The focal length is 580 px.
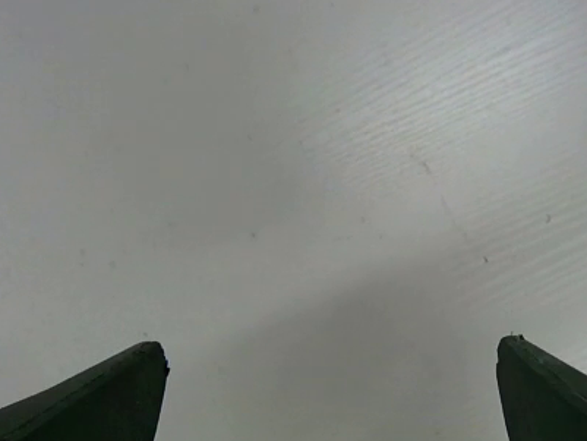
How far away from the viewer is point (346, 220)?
0.304 m

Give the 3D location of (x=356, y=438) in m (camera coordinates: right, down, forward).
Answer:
(0.035, 0.121, 0.309)

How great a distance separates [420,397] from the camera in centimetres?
30.0

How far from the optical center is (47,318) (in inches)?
13.58

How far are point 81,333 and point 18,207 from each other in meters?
0.079

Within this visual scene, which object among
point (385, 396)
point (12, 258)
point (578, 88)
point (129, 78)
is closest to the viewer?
point (578, 88)

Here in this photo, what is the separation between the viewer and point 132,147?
1.073 ft

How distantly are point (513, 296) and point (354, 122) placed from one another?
121 millimetres

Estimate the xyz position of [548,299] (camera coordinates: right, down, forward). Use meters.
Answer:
(0.130, 0.040, 0.283)

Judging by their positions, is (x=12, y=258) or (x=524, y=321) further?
(x=12, y=258)

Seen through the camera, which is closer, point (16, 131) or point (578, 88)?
point (578, 88)

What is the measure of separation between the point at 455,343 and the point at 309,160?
123 mm

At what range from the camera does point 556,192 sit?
280 mm

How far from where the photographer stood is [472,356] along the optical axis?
11.52 inches

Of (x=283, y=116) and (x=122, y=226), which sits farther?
(x=122, y=226)

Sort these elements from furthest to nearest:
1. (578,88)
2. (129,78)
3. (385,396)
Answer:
1. (129,78)
2. (385,396)
3. (578,88)

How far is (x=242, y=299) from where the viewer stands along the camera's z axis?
0.319 m

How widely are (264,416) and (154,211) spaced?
0.423 feet

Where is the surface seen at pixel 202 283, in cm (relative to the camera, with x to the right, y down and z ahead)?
(-4.9, 3.5, 32.3)

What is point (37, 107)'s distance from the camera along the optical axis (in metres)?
0.338

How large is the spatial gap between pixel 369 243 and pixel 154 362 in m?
0.176

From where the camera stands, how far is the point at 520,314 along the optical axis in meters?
0.286
